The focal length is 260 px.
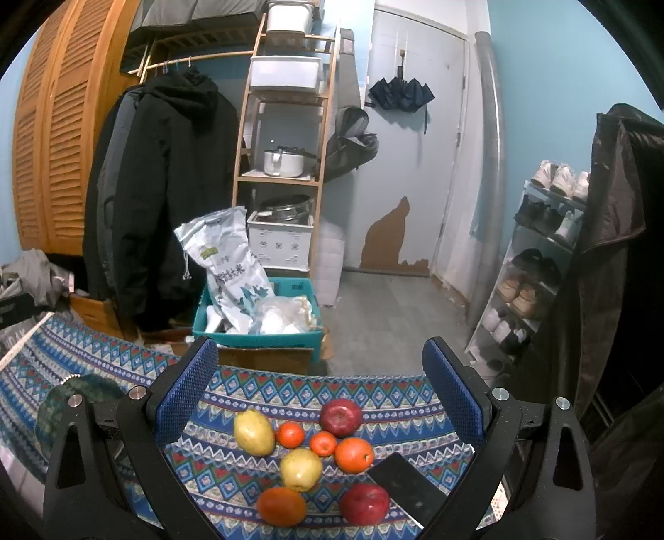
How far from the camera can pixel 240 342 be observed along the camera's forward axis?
24.04 inches

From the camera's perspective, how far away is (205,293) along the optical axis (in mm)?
733

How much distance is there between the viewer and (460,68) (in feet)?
3.94

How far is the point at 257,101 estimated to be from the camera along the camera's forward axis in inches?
36.11

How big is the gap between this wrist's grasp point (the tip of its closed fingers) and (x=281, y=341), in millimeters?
536

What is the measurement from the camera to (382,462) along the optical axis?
328 millimetres

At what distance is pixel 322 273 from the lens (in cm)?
131.1

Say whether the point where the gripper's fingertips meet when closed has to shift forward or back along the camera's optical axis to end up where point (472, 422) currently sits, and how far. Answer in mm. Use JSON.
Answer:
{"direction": "back", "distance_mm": 69}

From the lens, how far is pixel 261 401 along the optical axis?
422mm

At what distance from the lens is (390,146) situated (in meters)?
1.47

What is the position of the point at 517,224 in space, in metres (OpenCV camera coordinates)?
(0.813, -0.181, 0.818)

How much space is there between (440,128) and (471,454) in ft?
5.84

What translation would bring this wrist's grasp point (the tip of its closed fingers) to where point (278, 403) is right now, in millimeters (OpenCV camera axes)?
(-80, 213, 296)

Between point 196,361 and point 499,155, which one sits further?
point 499,155

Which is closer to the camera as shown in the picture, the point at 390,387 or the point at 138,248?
the point at 390,387

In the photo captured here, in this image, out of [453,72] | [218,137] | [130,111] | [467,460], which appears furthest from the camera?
[453,72]

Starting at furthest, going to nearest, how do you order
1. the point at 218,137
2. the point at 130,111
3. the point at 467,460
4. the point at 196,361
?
the point at 218,137 → the point at 130,111 → the point at 467,460 → the point at 196,361

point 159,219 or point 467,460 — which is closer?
point 467,460

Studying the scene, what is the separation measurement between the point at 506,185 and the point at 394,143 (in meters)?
0.75

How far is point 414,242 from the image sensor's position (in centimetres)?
178.0

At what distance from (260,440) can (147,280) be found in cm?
60.6

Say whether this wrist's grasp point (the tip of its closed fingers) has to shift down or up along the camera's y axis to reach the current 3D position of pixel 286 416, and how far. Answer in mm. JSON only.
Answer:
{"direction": "down", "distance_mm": 231}

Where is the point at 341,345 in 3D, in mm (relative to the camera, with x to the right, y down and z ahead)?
(92, 349, 1131)

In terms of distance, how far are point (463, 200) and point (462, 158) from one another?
0.976ft

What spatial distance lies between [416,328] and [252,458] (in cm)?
116.3

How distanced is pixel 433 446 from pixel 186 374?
18.35 inches

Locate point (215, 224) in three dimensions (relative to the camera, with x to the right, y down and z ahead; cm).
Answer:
(-29.3, -12.4, 66.0)
